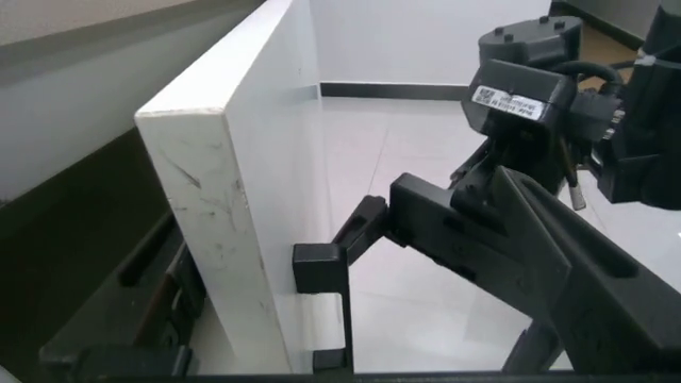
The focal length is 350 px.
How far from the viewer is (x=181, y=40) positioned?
0.245 meters

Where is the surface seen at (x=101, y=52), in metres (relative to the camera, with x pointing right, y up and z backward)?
(-0.123, 0.075, -0.179)

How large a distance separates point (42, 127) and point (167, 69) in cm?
10.0

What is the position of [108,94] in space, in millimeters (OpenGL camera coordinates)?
(-127, 57, -191)

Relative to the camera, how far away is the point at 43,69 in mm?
151

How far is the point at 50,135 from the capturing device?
164 millimetres

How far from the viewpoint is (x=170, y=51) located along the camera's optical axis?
238 millimetres

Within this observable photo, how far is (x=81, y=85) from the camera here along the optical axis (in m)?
0.172

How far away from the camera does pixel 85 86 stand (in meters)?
0.175

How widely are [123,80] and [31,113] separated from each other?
5.9 centimetres

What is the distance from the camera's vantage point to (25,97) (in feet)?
0.480

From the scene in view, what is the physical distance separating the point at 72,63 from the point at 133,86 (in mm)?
46

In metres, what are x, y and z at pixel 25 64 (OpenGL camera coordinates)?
(-0.129, 0.055, -0.142)

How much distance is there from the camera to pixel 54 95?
15.9 cm

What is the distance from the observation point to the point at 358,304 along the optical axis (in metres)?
0.691
